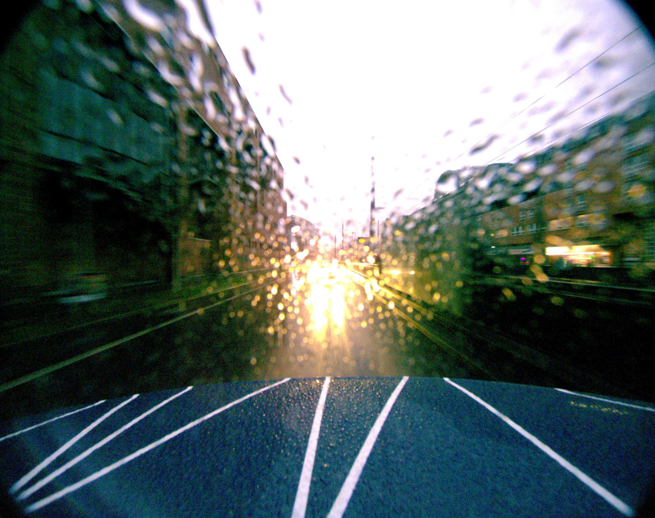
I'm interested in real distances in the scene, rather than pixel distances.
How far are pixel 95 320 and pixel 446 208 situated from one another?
251 feet

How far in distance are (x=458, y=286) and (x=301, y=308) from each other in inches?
193

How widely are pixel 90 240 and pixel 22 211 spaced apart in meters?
3.35

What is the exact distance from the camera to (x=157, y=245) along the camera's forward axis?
1503cm

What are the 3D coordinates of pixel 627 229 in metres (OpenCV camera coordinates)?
(35.66, -3.88, 27.47)

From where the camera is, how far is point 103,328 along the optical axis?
6.26 m

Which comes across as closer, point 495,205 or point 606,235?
point 495,205

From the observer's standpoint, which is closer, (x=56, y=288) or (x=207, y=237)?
(x=56, y=288)

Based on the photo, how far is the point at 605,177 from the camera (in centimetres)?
2865

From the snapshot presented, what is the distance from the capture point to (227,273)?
23.5m

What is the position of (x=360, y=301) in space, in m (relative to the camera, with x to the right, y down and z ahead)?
(1.23, 1.56, 8.91)

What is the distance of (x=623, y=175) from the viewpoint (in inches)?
1063

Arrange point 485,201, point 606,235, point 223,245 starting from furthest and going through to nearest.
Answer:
point 606,235
point 223,245
point 485,201

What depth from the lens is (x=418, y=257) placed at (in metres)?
6.61

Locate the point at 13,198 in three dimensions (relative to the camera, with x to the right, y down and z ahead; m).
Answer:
(-10.30, -2.04, 7.52)

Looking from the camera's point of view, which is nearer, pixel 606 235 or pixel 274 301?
pixel 274 301

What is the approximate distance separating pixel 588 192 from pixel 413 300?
40.8 m

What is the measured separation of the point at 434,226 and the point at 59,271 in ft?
47.8

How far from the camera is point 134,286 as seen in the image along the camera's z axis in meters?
13.3

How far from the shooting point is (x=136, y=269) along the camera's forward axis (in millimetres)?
13419

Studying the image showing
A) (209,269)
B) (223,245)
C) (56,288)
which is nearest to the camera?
(56,288)

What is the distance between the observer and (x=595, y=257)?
30333 mm

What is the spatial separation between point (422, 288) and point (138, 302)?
417 inches
